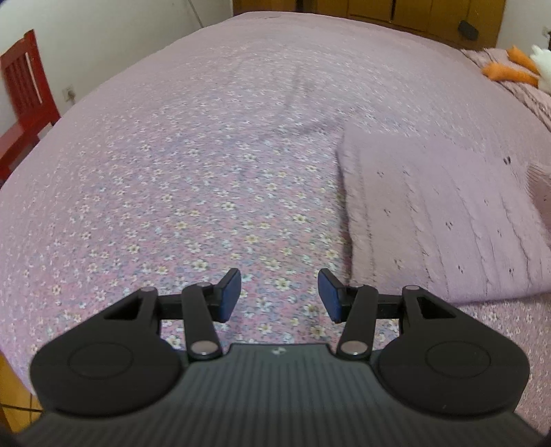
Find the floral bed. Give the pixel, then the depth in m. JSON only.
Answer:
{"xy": [206, 171], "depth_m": 0.268}

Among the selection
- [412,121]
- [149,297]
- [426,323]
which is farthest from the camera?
[412,121]

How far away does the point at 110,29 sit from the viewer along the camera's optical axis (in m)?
1.088

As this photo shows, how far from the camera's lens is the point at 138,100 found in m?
0.385

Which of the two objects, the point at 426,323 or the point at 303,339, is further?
the point at 303,339

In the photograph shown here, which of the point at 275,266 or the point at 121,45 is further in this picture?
the point at 121,45

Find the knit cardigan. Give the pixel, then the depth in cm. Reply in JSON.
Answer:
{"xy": [444, 220], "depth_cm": 21.1}

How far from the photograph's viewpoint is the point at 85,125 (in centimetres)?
35.2

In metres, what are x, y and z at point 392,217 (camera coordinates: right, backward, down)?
(0.098, -0.209, 0.003)

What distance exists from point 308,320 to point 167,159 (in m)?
0.236

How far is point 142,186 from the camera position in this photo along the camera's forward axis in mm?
256

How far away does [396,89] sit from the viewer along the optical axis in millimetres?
410

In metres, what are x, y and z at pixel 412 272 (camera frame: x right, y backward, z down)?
(0.102, -0.176, 0.046)

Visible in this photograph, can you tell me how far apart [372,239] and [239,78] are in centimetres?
37.4

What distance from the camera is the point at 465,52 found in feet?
2.797

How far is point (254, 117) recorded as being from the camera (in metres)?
0.327

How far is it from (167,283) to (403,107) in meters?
0.413

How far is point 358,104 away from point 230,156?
219mm

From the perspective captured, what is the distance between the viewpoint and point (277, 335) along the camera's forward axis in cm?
17.0
